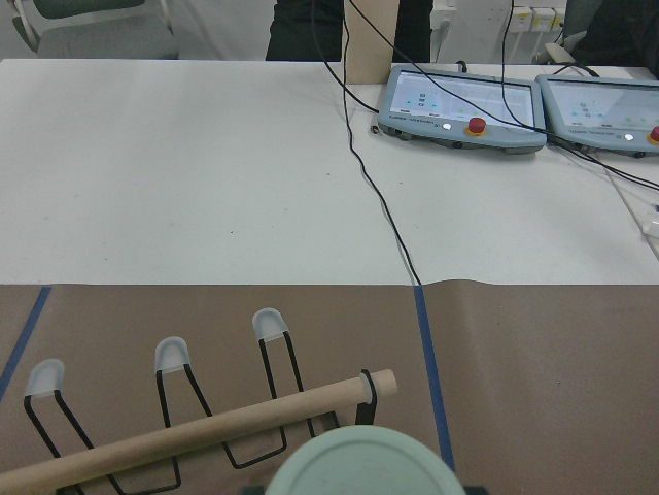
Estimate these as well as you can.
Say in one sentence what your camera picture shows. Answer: A wooden rod with black wire hooks sits over a brown-covered surface, with a white tabletop and two blue-grey control devices beyond it.
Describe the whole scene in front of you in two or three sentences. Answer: In the foreground, a wooden rod holds several black wire loops with whitish tips above brown paper marked with blue strips, and a pale green rounded shape pokes in at the bottom edge. Behind that is a white work surface with black cables running across it and two blue-grey devices with screens at the upper right. Chairs and part of someone in dark clothing appear at the far side.
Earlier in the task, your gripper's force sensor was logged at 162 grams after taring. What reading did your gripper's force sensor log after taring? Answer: 162 grams
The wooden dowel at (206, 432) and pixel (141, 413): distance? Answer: 218 millimetres
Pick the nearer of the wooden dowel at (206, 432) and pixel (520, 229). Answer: the wooden dowel at (206, 432)
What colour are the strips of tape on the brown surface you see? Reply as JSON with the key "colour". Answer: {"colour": "blue"}
